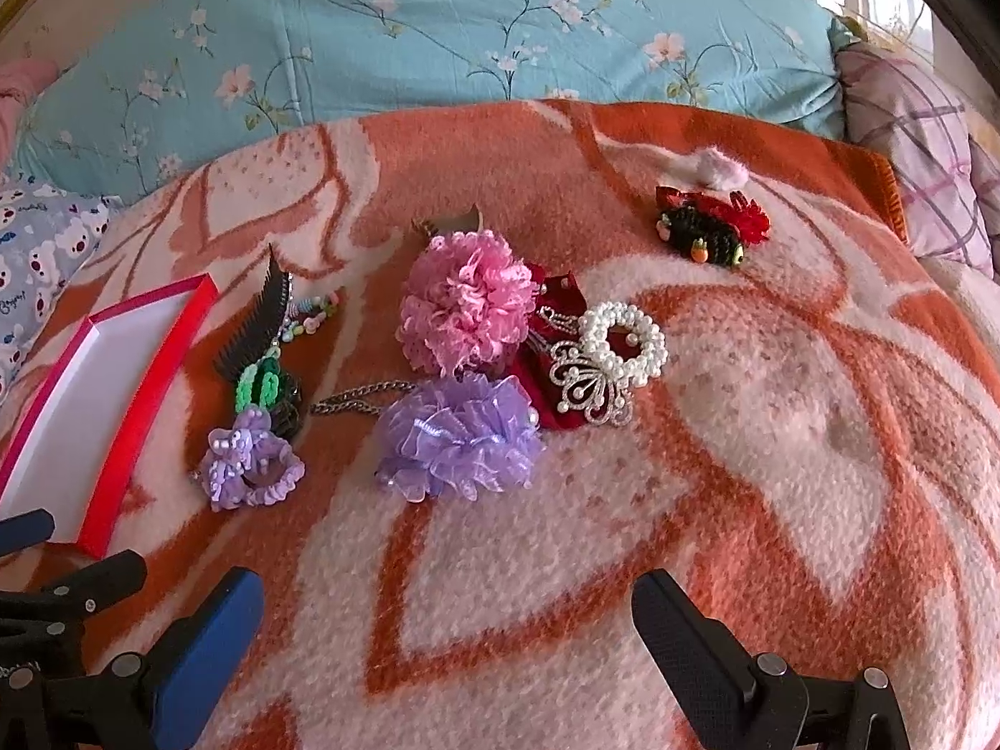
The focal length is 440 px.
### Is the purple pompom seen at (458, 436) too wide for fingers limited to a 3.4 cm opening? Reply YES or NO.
YES.

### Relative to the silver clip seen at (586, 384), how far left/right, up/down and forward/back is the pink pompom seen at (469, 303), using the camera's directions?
5.8 cm to the left / 4.4 cm up / 1.1 cm forward.

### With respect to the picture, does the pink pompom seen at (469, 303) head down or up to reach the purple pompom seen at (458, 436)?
Down.

